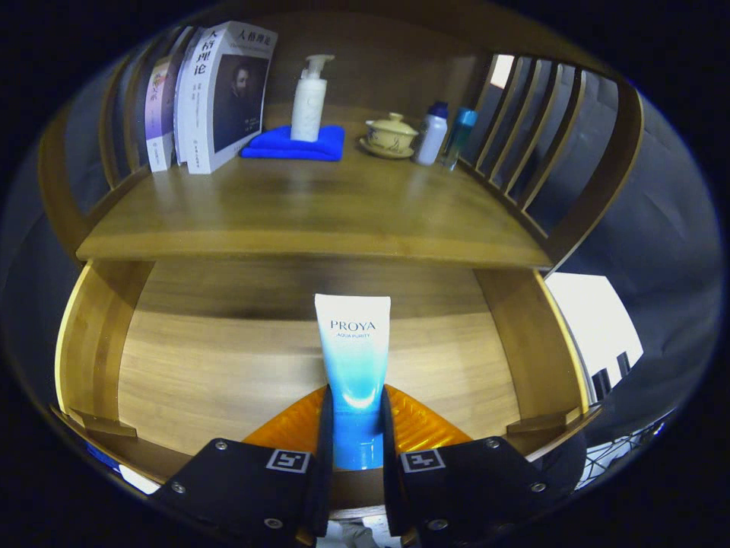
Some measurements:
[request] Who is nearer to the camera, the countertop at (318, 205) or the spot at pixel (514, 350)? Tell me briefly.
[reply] The countertop at (318, 205) is closest.
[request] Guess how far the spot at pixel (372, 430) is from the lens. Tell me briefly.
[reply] I'd estimate 4.1 in.
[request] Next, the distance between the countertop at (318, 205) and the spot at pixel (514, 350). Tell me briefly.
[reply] Somewhere around 11.6 in.
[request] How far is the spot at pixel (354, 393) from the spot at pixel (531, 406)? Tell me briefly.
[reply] About 9.3 in.
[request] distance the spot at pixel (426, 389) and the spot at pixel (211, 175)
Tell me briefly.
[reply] Roughly 14.4 in in a straight line.
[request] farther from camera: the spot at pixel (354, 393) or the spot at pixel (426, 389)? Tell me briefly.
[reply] The spot at pixel (426, 389) is deeper.
